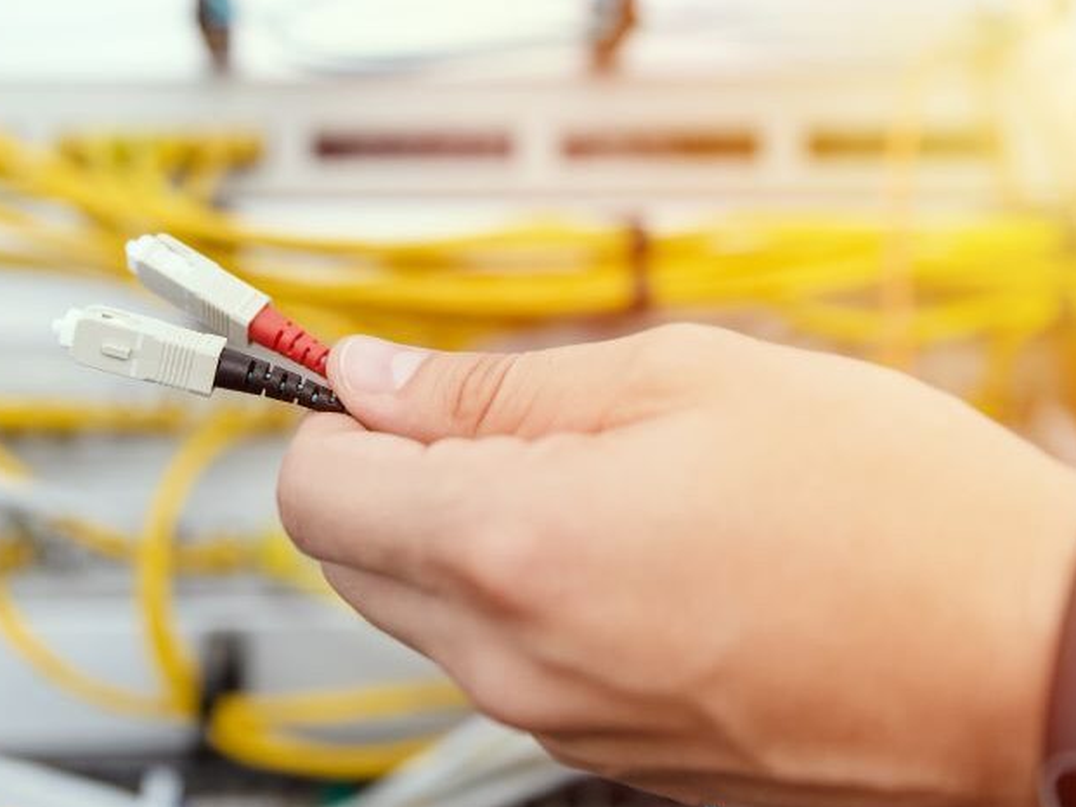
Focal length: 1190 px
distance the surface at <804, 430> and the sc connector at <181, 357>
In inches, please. 3.9 inches.
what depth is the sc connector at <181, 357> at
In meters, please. 0.192 meters.
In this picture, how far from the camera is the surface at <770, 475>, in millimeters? 177 millimeters.
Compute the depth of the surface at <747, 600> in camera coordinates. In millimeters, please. 172 millimeters.
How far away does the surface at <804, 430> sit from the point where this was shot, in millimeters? 180 millimeters.
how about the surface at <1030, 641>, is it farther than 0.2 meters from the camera No.
